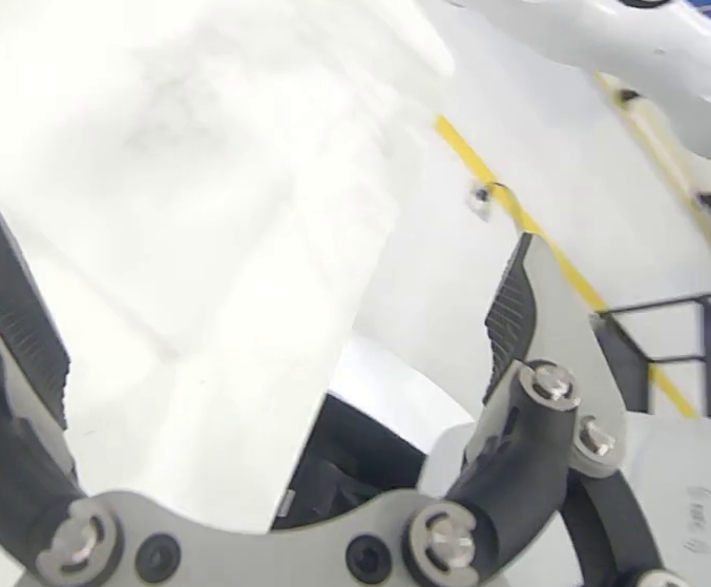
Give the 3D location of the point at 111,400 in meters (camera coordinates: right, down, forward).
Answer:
(-0.140, 0.064, 0.285)

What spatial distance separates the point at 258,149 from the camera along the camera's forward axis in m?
0.387

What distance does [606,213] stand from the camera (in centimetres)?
264.6

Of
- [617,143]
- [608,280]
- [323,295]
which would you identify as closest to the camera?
[323,295]

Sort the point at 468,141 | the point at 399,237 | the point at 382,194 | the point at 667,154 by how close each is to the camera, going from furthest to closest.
the point at 667,154 > the point at 468,141 > the point at 399,237 > the point at 382,194

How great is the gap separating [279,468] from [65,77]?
0.301m

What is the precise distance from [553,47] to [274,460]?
39.5 cm

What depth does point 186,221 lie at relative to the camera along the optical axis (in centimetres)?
33.2

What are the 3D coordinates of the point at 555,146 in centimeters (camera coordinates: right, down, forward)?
(93.3, -68.8, 243.0)

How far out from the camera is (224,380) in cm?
34.0

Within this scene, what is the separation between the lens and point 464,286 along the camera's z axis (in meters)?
1.736

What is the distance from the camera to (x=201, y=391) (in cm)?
32.7

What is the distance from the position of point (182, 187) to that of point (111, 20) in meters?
0.132

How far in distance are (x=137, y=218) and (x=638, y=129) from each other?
3700mm

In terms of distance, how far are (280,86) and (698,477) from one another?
1.331ft

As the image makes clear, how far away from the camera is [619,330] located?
7.438 ft

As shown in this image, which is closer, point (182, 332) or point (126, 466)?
point (126, 466)

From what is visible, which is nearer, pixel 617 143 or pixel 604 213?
pixel 604 213

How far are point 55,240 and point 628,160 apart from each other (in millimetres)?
3360

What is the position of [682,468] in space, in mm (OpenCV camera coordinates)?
(209, 111, 369)

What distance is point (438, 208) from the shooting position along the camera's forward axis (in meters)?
1.726

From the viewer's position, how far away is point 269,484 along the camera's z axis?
13.97 inches
